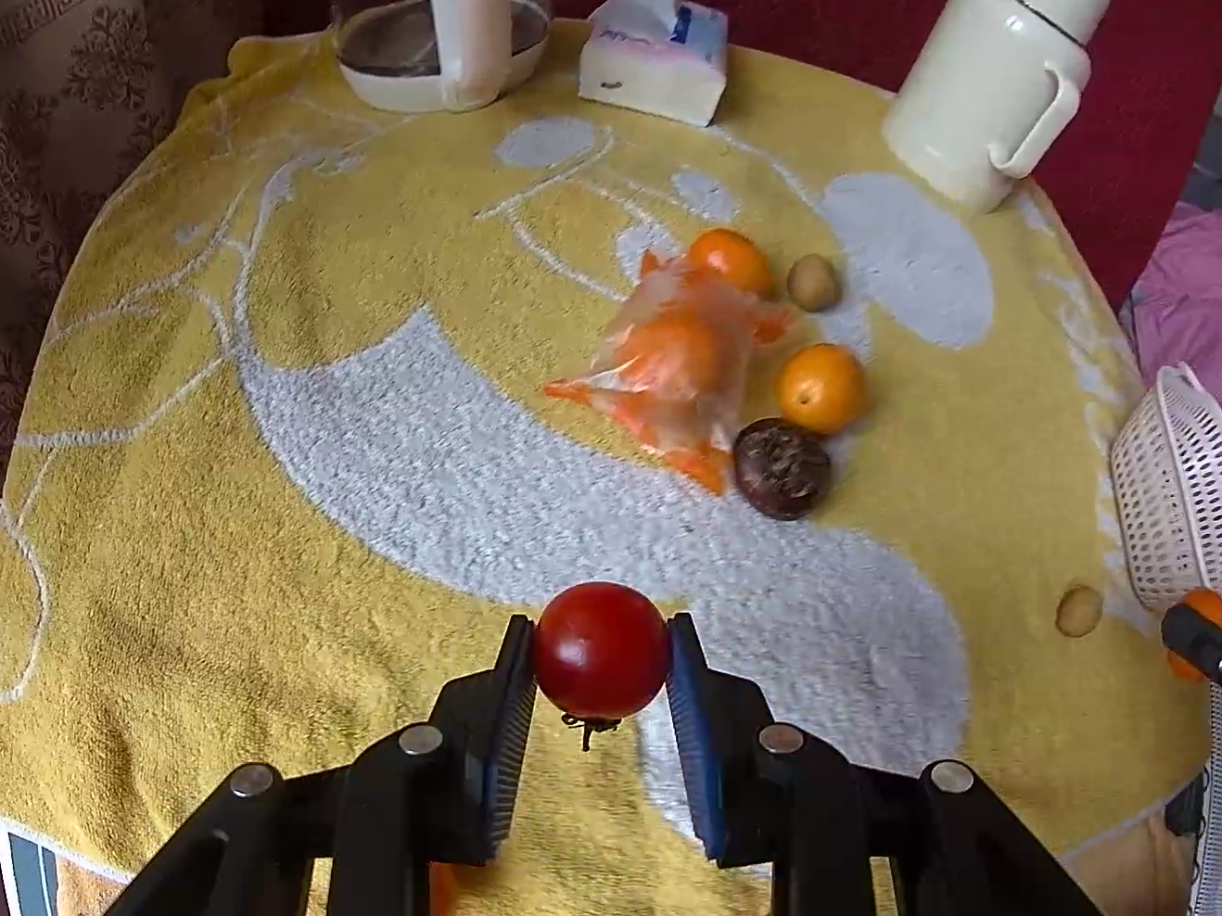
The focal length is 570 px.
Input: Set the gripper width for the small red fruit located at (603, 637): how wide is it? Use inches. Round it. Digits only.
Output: 1
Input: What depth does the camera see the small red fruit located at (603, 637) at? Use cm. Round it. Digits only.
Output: 11
